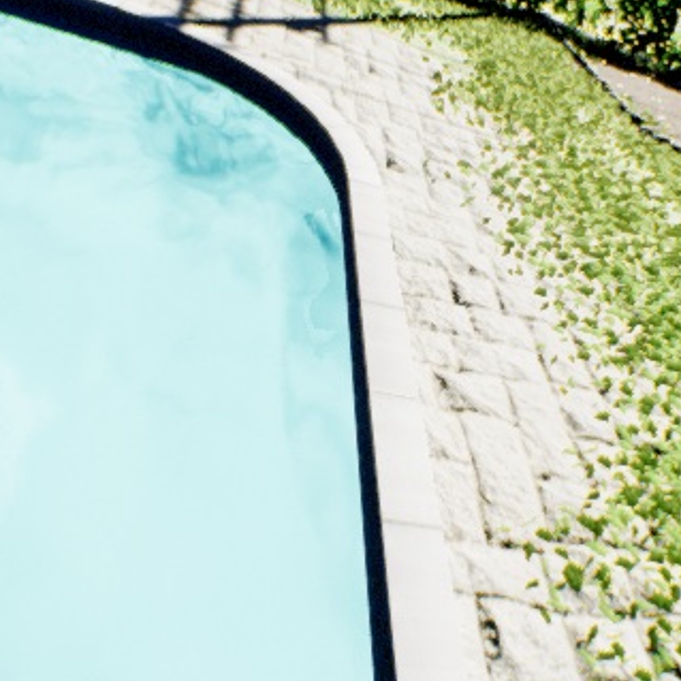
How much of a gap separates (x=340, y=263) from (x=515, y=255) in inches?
59.5

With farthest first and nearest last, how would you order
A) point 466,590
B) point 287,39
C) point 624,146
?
point 624,146
point 287,39
point 466,590

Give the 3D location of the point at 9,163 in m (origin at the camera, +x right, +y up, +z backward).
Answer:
(-3.79, 2.09, -8.17)

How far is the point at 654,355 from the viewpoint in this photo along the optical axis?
5.12 meters

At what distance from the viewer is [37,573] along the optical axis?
557 cm

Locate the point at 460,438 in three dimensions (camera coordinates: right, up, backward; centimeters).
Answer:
(69, -54, -387)

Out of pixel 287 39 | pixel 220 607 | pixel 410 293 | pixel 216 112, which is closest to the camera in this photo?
pixel 410 293

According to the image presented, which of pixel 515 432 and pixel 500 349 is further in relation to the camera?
pixel 500 349

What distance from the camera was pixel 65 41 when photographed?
23.8 ft

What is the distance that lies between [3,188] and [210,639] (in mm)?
5806

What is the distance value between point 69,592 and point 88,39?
211 inches

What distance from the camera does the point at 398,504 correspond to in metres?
3.35

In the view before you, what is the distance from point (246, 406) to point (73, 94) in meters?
3.92

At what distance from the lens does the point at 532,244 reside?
19.7 feet

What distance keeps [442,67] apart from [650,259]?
14.6 ft

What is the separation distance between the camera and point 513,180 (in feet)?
22.7

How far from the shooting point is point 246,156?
7562mm

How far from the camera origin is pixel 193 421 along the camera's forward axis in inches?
283

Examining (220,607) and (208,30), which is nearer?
(220,607)

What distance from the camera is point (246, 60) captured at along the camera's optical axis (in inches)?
276

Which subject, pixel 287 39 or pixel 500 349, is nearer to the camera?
pixel 500 349

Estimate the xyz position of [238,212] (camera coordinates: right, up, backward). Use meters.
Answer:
(-1.15, 1.51, -7.96)

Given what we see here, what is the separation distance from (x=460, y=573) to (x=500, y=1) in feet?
45.8
